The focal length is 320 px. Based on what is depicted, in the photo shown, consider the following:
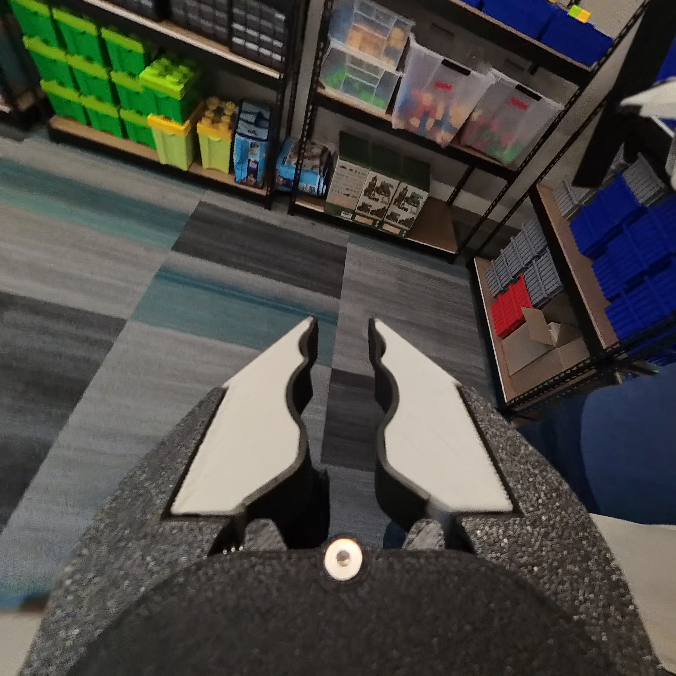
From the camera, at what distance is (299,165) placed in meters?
1.881

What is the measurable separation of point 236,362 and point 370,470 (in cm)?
76.4

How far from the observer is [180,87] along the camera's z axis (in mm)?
1619

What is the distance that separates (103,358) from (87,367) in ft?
0.201

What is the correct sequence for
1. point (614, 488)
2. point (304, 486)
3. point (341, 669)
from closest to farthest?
point (341, 669)
point (304, 486)
point (614, 488)

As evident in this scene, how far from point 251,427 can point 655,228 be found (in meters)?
1.839

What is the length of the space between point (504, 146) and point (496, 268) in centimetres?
71.2

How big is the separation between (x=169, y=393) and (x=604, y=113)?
56.21 inches

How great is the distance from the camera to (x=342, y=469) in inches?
52.16

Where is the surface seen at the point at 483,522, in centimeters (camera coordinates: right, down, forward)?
(2.8, 3.5, 5.8)

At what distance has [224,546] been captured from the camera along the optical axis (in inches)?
2.28

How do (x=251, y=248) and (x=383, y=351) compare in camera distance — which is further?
(x=251, y=248)

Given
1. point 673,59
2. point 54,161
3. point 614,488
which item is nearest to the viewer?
point 614,488

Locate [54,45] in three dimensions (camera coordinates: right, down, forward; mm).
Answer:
(-1332, -1371, 1623)

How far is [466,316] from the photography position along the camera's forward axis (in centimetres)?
210.1

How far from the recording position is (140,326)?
1423 millimetres

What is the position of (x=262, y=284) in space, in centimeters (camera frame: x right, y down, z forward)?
(-40.0, -28.1, 175.0)

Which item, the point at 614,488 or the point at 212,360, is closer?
the point at 614,488

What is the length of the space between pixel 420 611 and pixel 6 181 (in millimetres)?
2413

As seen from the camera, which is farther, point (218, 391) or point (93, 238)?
point (93, 238)

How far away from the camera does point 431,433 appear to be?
0.077m

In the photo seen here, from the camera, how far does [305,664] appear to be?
0.039 m

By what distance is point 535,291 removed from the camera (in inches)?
67.09
